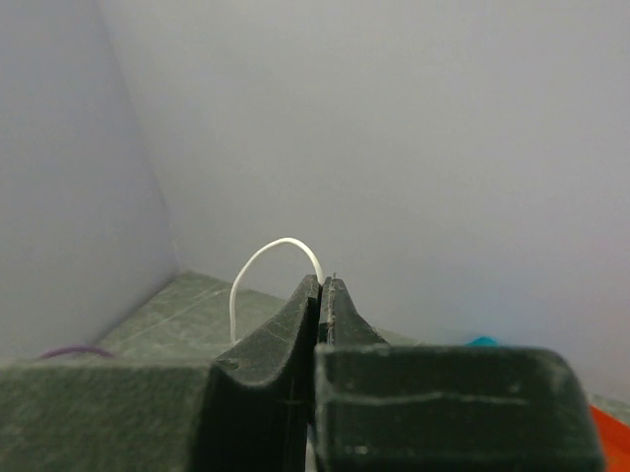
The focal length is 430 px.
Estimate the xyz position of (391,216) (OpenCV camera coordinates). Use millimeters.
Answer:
(136, -34, 753)

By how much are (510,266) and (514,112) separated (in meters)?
0.26

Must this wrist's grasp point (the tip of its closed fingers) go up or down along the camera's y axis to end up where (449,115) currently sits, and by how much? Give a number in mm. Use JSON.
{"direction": "up", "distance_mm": 195}

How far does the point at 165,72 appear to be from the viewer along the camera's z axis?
844 millimetres

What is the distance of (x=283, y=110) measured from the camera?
0.76m

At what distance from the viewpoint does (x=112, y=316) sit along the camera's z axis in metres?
0.99

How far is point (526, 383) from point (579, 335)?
2.595ft

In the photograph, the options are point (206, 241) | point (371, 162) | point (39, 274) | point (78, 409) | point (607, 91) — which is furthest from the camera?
point (206, 241)

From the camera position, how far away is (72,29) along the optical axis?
0.79 m

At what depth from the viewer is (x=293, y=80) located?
715 millimetres

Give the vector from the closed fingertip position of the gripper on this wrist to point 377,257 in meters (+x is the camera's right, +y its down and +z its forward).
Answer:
(0.117, 0.022, 0.666)

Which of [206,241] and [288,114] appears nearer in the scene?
[288,114]

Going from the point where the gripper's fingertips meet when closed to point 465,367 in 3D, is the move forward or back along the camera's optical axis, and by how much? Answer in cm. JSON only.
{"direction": "back", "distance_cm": 11.7}

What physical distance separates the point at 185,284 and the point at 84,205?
309 mm

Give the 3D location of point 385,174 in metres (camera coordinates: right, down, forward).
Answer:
(0.120, -0.104, 0.718)

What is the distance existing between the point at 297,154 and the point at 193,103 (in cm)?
24.2

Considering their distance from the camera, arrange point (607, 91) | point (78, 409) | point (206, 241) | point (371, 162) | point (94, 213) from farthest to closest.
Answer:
1. point (206, 241)
2. point (94, 213)
3. point (371, 162)
4. point (607, 91)
5. point (78, 409)

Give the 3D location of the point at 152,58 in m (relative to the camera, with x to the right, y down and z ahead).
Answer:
(-0.315, -0.345, 0.843)

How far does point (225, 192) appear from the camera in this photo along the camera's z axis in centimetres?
93.3

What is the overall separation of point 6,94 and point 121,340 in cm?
51.2

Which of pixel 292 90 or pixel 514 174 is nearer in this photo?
pixel 514 174

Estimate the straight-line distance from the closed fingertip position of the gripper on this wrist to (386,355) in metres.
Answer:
0.12

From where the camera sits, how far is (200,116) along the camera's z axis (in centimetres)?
86.0

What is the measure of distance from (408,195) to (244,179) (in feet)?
1.15

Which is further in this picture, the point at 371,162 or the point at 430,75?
the point at 371,162

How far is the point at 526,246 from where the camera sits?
2.147 ft

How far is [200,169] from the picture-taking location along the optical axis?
0.94 metres
